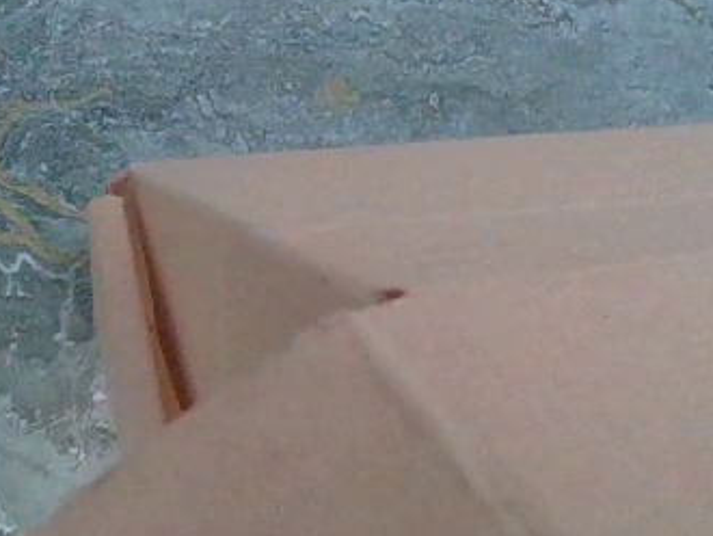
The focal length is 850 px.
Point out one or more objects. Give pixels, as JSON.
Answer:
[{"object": "paper box", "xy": [513, 491]}]

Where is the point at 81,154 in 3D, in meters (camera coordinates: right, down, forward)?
(-0.055, -0.023, 0.165)

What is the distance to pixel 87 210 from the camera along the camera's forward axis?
0.536 feet

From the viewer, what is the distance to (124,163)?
16.8 cm

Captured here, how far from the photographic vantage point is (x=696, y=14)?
233mm

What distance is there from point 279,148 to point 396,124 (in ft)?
0.093

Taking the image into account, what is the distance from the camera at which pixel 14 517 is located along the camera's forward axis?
0.151m

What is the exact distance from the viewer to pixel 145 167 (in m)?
0.162

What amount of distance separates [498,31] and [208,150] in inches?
3.07

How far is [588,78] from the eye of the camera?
216mm

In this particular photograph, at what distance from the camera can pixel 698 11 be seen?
0.765 ft

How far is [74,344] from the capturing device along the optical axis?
160 mm

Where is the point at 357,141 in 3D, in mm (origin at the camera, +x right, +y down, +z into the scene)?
(0, -28, 190)
